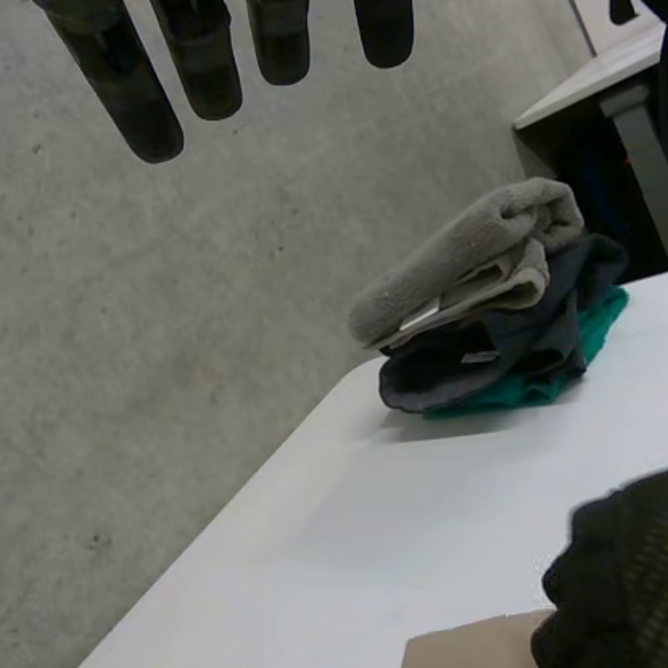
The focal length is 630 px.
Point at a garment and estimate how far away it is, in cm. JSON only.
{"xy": [536, 208], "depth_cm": 55.4}
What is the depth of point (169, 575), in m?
0.646
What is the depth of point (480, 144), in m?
1.532
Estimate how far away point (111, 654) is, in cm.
56.3
